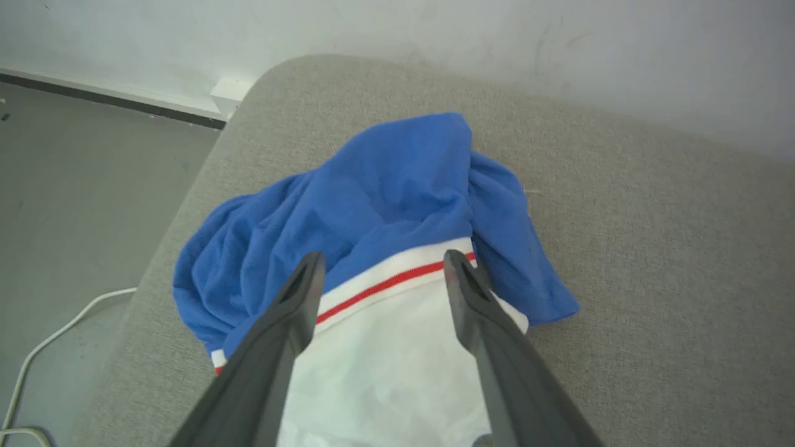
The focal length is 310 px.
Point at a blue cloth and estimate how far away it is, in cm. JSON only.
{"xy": [407, 193], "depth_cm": 21.7}
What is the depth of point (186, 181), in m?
0.717
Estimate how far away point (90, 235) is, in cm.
65.1
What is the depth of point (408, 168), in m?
0.227
